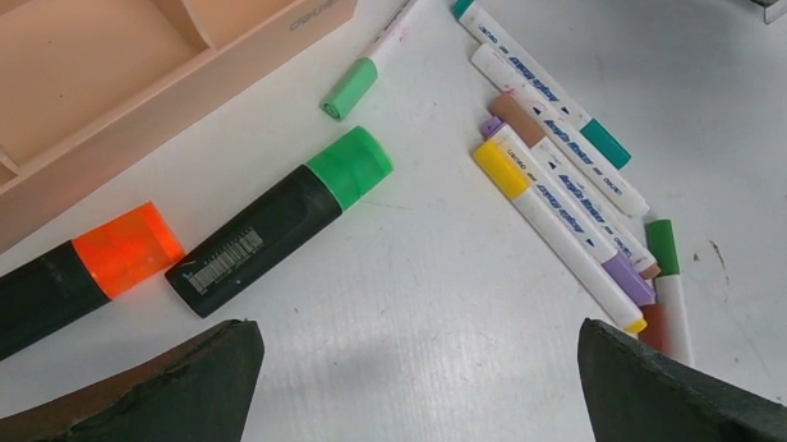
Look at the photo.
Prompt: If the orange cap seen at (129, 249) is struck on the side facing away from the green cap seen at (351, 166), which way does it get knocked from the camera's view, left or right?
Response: Right

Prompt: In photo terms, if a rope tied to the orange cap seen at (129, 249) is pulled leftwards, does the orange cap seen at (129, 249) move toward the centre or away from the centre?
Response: Away from the centre

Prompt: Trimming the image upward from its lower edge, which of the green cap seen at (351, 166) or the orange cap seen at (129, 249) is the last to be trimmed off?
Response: The green cap

